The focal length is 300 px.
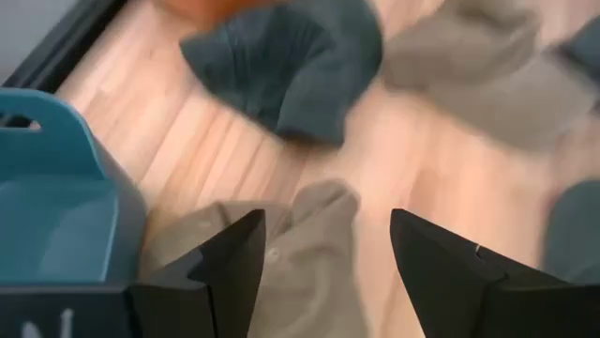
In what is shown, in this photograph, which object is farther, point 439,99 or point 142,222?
point 439,99

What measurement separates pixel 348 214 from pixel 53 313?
0.208 metres

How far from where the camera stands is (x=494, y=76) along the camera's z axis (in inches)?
11.95

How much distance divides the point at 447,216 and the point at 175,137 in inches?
11.06

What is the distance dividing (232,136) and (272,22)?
0.119 meters

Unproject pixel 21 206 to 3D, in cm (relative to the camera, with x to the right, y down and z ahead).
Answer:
(-25.2, 3.0, 26.9)

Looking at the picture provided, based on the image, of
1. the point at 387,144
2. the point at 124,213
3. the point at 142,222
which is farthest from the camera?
the point at 387,144

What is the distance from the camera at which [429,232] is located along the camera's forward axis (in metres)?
0.083

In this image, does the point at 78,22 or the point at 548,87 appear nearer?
the point at 548,87

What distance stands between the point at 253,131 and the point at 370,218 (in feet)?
0.478

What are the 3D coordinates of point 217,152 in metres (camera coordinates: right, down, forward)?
(-0.085, -0.019, 0.304)

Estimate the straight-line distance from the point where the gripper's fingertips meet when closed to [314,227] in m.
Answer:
0.112

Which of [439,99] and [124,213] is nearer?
[124,213]

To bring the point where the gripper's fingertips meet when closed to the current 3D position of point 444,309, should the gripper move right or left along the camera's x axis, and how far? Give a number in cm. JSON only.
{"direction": "right", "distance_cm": 2.5}

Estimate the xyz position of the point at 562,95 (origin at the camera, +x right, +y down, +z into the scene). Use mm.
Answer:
(259, -76, 298)

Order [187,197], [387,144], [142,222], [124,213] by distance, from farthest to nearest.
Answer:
[387,144] > [187,197] > [142,222] > [124,213]

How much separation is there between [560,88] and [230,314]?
375 millimetres

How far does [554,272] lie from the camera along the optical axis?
0.270 meters

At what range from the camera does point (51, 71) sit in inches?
12.25

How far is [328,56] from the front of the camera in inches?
11.36

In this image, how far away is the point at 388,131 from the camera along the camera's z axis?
1.058 feet

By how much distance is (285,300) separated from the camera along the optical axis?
20.8 centimetres

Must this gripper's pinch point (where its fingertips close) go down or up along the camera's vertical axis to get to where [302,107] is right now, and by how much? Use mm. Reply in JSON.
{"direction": "up", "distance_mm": 78}

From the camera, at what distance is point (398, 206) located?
0.295 m

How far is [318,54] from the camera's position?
0.296 meters

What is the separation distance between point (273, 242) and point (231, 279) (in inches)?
6.06

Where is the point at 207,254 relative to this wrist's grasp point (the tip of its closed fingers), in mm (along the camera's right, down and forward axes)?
(-32, 0, -38)
